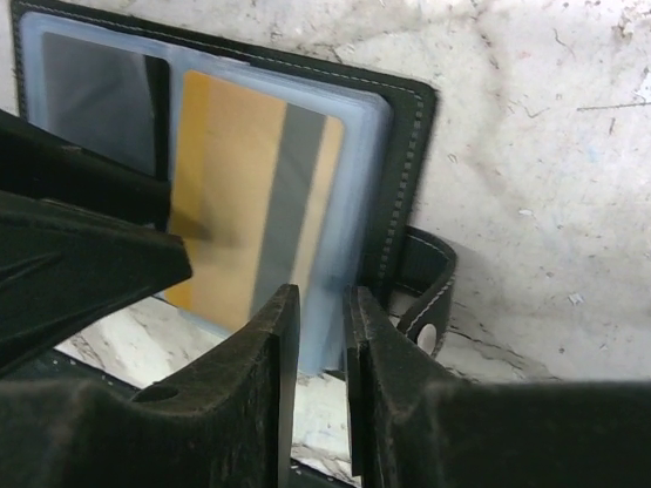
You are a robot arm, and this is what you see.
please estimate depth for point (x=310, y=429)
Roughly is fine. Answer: Approximately 201 mm.
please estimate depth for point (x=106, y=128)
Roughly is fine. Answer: Approximately 180 mm.
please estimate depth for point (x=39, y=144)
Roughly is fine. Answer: Approximately 156 mm.
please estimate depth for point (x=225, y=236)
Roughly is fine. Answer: Approximately 169 mm.
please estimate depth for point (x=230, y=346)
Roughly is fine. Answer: Approximately 98 mm.
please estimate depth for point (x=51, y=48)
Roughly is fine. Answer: Approximately 179 mm.
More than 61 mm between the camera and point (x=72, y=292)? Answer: yes
